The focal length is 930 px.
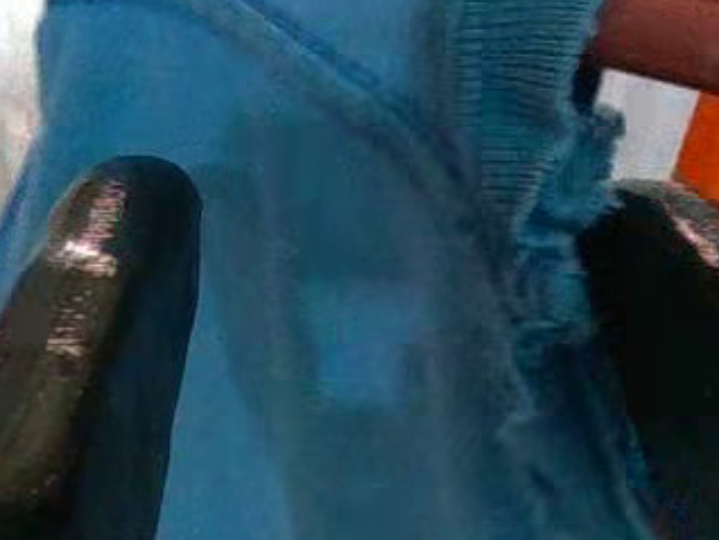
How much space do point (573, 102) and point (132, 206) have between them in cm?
4.4

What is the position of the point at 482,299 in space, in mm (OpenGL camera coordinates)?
(12, -3, -92)

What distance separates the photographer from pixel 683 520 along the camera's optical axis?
8.1 cm

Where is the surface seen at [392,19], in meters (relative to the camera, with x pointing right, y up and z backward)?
(0.003, 0.026, -0.093)

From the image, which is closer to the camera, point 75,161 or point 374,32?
point 374,32

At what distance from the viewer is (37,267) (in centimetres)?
7.6

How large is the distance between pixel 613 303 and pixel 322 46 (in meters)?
0.04

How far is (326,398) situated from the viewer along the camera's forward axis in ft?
0.39

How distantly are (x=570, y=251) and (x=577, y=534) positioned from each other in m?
0.03

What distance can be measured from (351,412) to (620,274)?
0.04 meters

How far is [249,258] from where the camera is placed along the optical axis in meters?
0.12

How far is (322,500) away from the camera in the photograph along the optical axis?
12.8 cm

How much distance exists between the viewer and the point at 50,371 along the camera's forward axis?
64 mm

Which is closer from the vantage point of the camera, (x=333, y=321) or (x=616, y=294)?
(x=616, y=294)

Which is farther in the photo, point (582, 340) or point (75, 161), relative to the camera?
point (75, 161)

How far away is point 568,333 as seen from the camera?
90 millimetres

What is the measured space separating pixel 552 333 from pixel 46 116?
0.08 m

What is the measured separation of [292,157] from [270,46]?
0.043 feet

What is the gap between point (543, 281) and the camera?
8.7 centimetres

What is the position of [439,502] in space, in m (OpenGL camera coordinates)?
(0.009, -0.027, -0.110)

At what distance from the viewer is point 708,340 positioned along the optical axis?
0.08 metres
